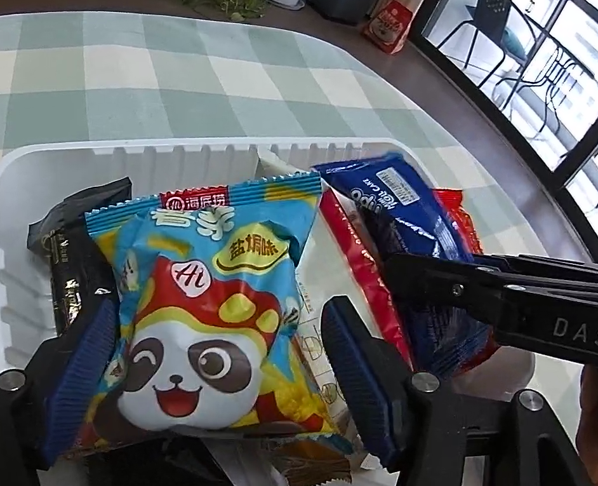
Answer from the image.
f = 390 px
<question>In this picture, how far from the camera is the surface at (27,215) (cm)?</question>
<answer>14.3 cm.</answer>
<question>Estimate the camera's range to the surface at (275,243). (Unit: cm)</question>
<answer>11.6 cm.</answer>
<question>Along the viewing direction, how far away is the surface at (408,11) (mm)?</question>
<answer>1896 mm.</answer>
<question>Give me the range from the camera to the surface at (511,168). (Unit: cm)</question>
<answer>186.2 cm.</answer>
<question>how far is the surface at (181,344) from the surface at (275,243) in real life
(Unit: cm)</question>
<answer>4.3 cm.</answer>
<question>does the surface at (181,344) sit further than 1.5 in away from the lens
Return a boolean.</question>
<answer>True</answer>
